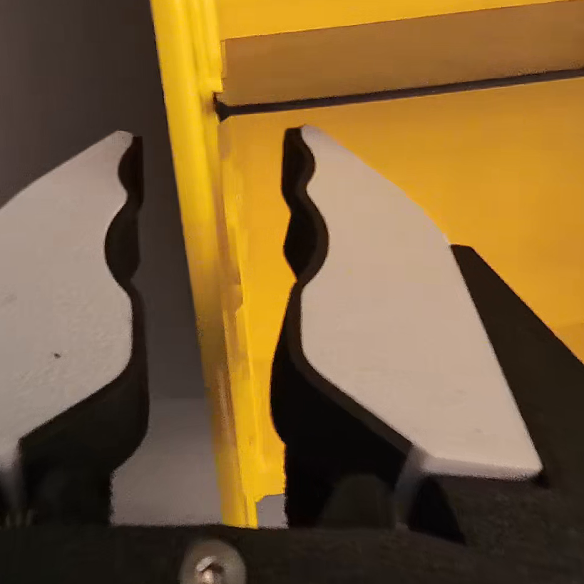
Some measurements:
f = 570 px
Q: Quick check: how far is pixel column 428, row 384 from pixel column 21, row 170? Answer in millimetres. Number only.
A: 164
Q: What depth would a depth sensor at the camera report for pixel column 409, row 451? Answer in millimetres. Number only.
A: 70
Q: How far is pixel column 503, row 185 located from pixel column 409, row 451? Answer in millimetres. Number only.
A: 171
Q: Which one is deeper in the image, pixel column 259, row 321 or pixel column 21, row 170?
A: pixel column 259, row 321
Q: Find out if pixel column 503, row 185 is farther than 500mm from the camera
A: no
Q: From where this photo was taken, how far away is pixel column 428, row 384? Answer in millimetres. Number only.
A: 77
